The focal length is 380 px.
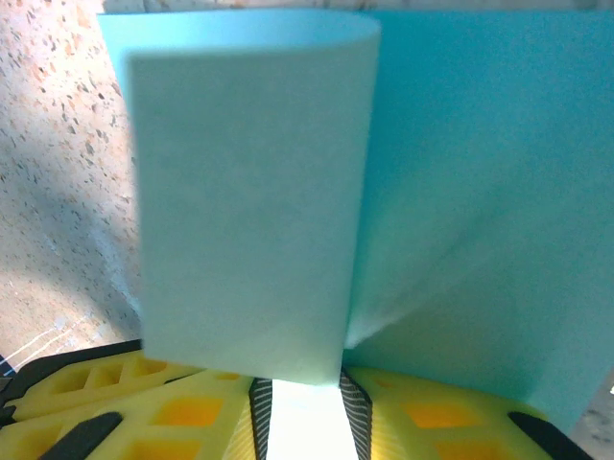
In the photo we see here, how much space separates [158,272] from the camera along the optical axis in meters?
0.066

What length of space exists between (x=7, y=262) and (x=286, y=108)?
9.45 inches

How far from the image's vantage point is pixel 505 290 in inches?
2.26

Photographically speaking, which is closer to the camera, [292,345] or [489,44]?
[489,44]

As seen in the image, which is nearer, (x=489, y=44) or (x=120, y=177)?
(x=489, y=44)

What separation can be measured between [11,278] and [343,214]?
258mm

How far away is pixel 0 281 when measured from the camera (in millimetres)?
253

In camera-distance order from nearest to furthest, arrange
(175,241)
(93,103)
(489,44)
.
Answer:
(489,44) → (175,241) → (93,103)

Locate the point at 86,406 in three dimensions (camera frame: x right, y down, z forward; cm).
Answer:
(-5.9, 4.6, 9.9)

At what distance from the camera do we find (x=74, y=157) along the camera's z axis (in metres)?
0.107

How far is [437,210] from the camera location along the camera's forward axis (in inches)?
2.21

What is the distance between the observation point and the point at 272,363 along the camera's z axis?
0.072 meters

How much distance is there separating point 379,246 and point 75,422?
89 mm

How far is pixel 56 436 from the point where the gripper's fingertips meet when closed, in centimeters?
6.7

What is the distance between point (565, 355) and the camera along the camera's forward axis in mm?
58

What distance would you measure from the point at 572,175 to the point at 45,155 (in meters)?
0.136

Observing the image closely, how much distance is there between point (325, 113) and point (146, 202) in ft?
0.106

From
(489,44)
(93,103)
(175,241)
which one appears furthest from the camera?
(93,103)

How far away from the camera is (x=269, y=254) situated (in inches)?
2.40

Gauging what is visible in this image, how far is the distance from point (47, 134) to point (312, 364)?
0.332ft

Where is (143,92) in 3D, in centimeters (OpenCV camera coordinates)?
(-2.3, -2.0, 5.3)

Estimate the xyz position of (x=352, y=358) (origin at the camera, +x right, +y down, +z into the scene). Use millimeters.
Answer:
(10, 29, 87)

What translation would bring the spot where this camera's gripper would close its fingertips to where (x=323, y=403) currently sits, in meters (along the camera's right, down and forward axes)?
(0.003, 0.013, 0.011)

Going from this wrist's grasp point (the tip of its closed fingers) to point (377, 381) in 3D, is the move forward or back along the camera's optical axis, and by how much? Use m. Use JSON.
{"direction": "back", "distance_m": 0.019}

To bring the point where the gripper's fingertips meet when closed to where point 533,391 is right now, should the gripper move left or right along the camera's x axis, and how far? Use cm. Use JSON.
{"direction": "right", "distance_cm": 3.8}

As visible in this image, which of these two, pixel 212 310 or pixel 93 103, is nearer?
pixel 212 310

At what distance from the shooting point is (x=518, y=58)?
41 millimetres
